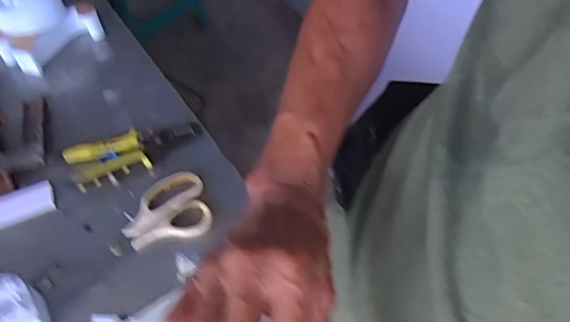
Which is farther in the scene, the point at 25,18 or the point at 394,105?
the point at 25,18

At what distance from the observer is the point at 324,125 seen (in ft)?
1.172

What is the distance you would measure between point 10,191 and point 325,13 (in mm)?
431

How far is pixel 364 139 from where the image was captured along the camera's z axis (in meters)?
0.466

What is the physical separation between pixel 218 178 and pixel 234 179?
20 mm

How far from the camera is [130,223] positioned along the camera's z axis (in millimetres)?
559

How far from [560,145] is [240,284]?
0.169 m

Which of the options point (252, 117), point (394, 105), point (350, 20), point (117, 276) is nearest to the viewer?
point (350, 20)

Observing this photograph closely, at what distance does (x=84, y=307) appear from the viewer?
51.8cm

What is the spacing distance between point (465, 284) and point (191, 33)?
1.604 metres

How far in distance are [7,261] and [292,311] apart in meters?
0.421

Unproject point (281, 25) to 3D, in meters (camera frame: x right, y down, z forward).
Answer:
(-0.014, -0.493, 1.801)

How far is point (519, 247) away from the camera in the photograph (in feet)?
0.857

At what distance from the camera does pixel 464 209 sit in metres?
0.289

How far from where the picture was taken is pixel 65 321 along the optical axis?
51.2 cm

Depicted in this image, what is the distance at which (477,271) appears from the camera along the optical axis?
27.7cm

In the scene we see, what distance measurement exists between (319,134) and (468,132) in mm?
102

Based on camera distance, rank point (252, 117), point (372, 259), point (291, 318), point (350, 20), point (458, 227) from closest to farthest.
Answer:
point (291, 318) → point (458, 227) → point (372, 259) → point (350, 20) → point (252, 117)

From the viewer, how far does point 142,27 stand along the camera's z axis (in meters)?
1.718

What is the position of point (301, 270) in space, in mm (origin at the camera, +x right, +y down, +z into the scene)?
(9, 57, 259)

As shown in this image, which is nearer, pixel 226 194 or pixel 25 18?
pixel 226 194

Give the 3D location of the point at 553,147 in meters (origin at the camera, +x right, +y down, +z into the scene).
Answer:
(0.126, -0.006, 0.232)

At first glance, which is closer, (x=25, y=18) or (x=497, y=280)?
(x=497, y=280)
